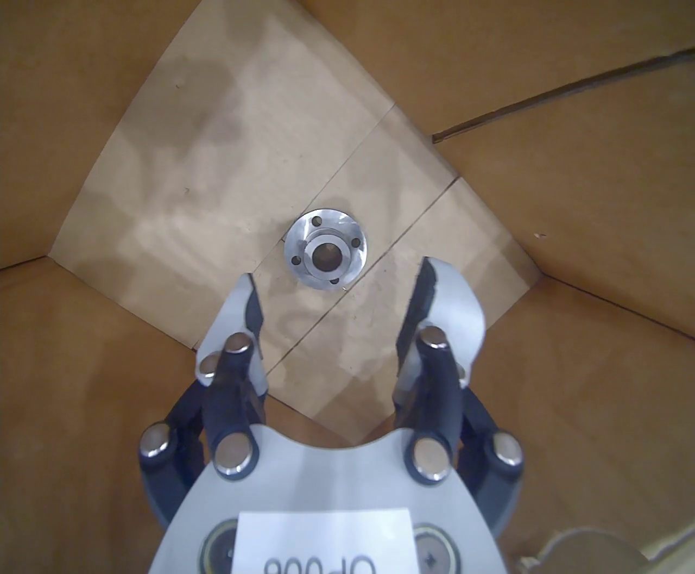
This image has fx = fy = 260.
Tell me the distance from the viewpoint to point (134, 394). The depth is 0.141 m.
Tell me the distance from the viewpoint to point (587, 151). The depth is 0.081 m.
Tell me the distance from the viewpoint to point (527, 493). The depth is 0.124 m.
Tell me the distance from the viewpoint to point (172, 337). The depth is 0.189 m.
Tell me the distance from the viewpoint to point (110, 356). The depth is 0.147 m.
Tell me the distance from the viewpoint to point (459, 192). The depth is 0.173 m.
